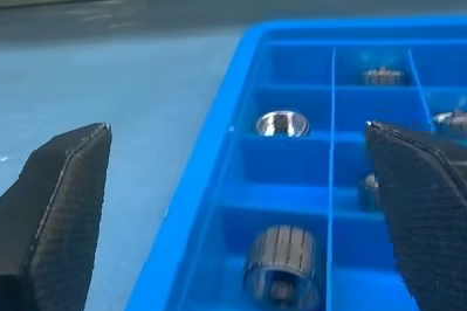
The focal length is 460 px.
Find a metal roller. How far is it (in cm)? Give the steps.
Pixel: (284, 275)
Endpoints: (245, 269), (322, 269)
Span in the image = 322 - 245 = 77 px
True span ≈ 3.2 cm
Depth = focal length · true span / span in the image = 460 · 3.2 / 77 = 19.1 cm
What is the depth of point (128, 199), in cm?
27.4
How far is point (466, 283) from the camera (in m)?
0.07
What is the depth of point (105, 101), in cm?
39.4
